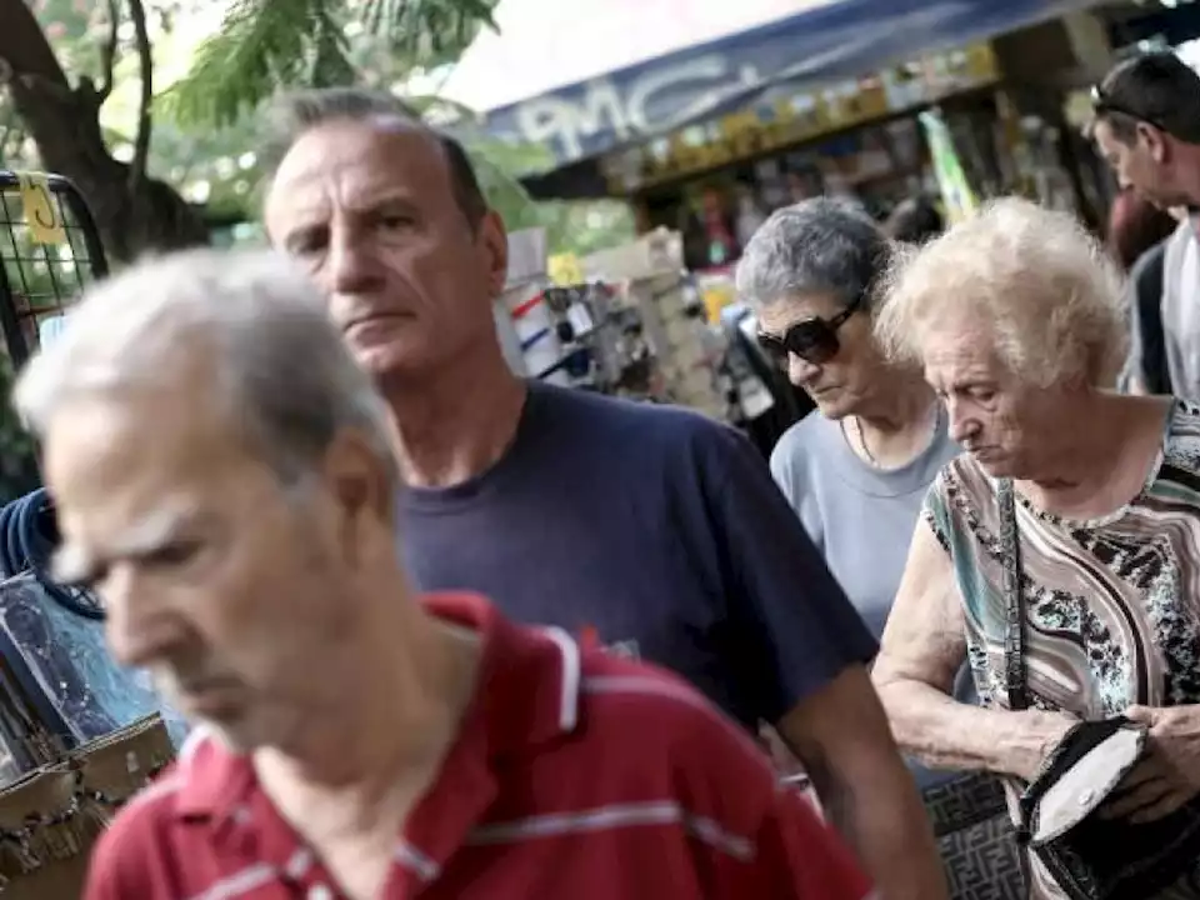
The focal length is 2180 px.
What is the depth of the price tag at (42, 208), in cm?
390.8
